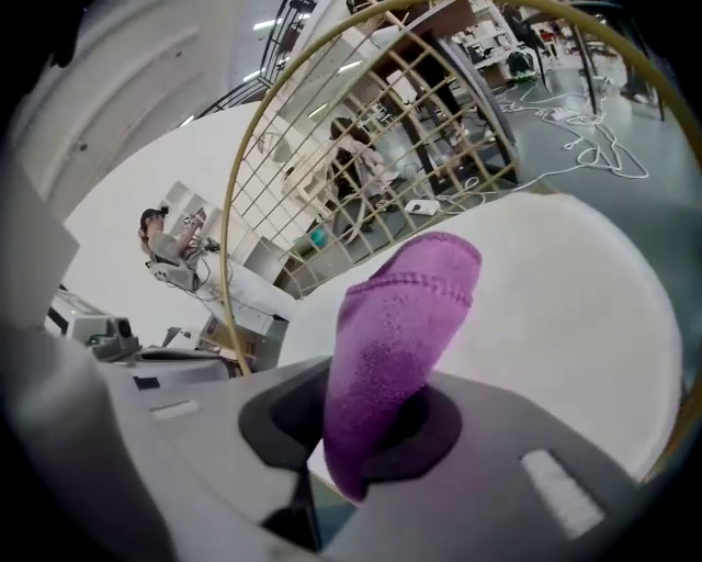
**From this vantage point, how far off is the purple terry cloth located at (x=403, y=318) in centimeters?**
I'd say 6.1 cm.

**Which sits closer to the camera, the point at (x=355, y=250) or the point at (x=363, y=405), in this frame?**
It looks like the point at (x=363, y=405) is nearer.

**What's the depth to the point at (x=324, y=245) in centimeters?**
I'd say 179.5 cm.

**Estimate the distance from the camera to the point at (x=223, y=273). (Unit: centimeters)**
Around 26.0 cm.

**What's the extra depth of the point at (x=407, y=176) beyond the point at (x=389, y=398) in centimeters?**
It's 118.3 cm farther away.

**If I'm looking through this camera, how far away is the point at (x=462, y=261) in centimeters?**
6.1 cm.

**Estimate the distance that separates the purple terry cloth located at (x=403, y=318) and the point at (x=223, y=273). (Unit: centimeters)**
The distance is about 33.1 cm.

